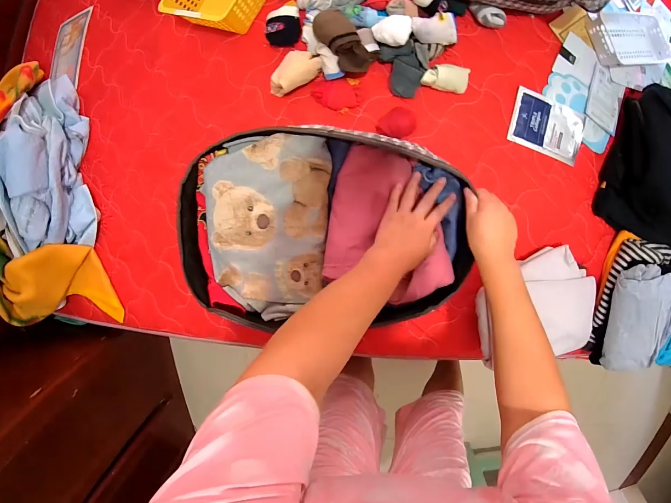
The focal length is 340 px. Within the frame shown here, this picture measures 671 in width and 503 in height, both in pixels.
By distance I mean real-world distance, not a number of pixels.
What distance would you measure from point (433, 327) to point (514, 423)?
37.3 cm

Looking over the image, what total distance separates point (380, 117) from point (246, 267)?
0.37 meters

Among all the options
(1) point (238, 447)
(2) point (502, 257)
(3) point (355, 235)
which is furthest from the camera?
(3) point (355, 235)

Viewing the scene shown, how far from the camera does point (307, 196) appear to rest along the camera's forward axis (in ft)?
1.78

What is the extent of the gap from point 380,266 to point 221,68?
1.756 feet

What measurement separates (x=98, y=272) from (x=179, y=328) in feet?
0.98

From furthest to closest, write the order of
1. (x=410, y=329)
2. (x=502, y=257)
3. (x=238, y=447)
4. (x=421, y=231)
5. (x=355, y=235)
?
(x=410, y=329) > (x=355, y=235) > (x=421, y=231) > (x=502, y=257) > (x=238, y=447)

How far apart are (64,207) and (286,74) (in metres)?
0.67

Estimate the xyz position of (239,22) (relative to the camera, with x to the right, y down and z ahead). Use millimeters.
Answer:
(-198, -449, 528)

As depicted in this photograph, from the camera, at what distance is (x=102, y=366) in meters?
0.83

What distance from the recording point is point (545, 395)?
1.028 feet

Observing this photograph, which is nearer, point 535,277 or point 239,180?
point 239,180

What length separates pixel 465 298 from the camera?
0.67m

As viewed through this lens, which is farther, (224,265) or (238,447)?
(224,265)

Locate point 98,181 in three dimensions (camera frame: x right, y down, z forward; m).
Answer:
(-0.625, -0.190, 0.708)

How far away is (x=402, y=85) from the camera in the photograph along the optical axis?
546 mm

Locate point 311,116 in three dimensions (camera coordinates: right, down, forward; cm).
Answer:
(-5.0, -26.4, 61.9)

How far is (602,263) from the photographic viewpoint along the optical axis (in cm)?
59.9

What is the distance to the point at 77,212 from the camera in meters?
0.71

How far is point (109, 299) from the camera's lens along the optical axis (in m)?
0.80

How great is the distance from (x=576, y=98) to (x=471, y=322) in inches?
21.57

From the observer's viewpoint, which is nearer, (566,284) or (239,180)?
(239,180)

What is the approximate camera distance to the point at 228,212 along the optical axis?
53.5 centimetres
